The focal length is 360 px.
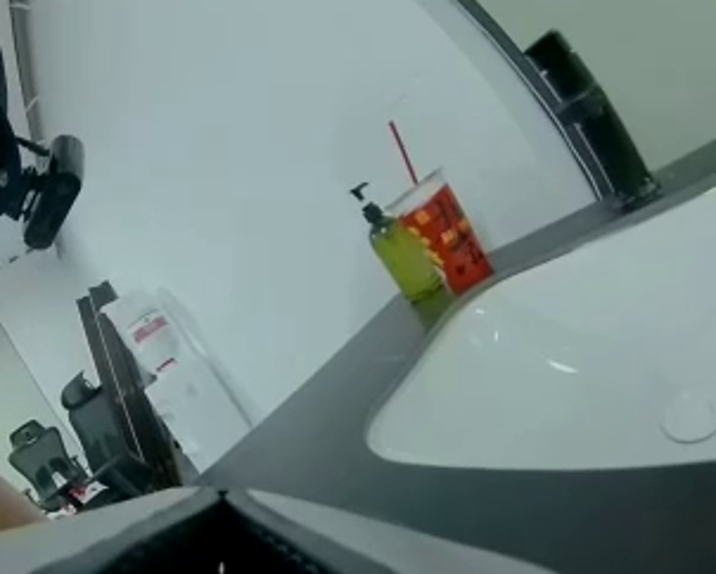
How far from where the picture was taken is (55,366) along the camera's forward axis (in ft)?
9.103

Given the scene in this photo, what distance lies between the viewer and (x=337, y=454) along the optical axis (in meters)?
0.284

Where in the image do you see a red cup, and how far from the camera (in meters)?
(439, 236), 0.460 meters

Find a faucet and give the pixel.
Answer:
[586,110]

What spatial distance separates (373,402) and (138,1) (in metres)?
1.098

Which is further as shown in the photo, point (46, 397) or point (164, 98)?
point (46, 397)

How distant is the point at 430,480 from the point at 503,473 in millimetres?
45

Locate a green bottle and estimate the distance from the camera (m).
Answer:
(399, 257), 0.539 m

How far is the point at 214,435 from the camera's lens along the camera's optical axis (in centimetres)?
155.8

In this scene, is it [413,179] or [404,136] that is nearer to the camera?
[413,179]

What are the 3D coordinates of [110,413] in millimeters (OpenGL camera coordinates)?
(-1339, -726, -1576)

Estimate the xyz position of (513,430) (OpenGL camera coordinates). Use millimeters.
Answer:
(95, -81, -210)

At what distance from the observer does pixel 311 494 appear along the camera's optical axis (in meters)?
0.244

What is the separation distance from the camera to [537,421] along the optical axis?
20.8cm

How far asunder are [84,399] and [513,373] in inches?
87.13

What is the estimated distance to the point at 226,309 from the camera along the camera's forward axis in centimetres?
128.1

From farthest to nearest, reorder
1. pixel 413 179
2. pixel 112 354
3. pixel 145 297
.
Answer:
pixel 112 354, pixel 145 297, pixel 413 179

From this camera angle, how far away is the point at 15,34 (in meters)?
1.038

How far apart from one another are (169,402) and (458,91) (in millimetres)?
1609

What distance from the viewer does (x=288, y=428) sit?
37.2 cm
